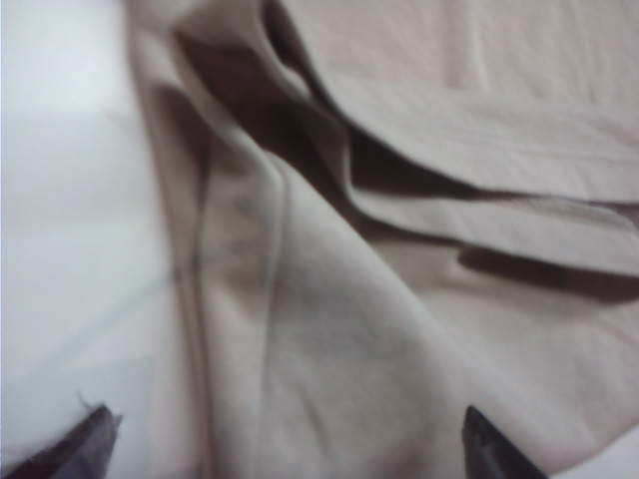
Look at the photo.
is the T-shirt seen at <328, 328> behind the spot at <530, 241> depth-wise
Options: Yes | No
No
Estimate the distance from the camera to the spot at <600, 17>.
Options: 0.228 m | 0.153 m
0.228 m
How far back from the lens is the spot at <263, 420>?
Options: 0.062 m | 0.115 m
0.115 m
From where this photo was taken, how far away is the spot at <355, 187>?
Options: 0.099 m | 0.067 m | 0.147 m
0.147 m
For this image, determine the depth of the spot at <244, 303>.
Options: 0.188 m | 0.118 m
0.118 m
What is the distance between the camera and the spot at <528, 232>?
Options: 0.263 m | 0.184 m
0.184 m
